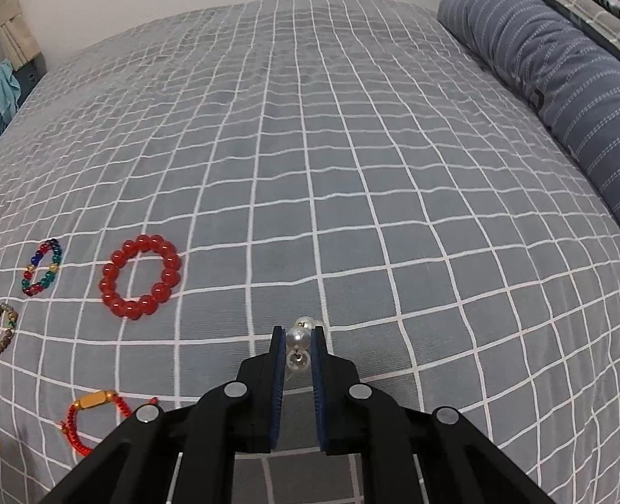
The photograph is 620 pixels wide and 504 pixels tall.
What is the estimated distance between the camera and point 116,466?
1.54 inches

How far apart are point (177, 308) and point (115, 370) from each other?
0.067 metres

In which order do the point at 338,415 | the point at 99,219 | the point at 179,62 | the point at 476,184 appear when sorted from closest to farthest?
the point at 338,415 → the point at 99,219 → the point at 476,184 → the point at 179,62

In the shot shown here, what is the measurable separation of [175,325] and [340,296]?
11.3 cm

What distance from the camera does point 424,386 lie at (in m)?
0.151

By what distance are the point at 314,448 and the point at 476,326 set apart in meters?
0.135

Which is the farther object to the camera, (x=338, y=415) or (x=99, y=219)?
(x=99, y=219)

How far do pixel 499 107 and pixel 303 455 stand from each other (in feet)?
1.881

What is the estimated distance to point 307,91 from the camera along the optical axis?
363mm

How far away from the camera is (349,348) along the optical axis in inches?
6.50

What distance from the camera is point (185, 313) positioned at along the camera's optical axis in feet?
0.572

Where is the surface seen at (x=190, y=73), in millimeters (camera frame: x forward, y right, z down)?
(426, -223, -343)

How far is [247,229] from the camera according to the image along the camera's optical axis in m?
0.215

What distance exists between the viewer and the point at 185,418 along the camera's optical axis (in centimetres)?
6.2

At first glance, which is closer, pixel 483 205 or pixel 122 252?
pixel 122 252

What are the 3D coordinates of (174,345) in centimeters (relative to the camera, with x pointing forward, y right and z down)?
(16.1, -8.7, 5.9)

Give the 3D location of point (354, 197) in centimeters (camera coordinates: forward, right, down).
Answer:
(23.5, 3.7, -4.7)

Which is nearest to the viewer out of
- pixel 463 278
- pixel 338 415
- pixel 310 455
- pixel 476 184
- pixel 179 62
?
pixel 338 415

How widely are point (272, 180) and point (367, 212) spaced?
8.9 cm

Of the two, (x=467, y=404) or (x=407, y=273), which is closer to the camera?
(x=467, y=404)

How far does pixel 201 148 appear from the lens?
283mm

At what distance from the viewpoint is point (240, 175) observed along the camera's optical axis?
0.253 metres

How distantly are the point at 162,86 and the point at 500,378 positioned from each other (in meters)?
0.620
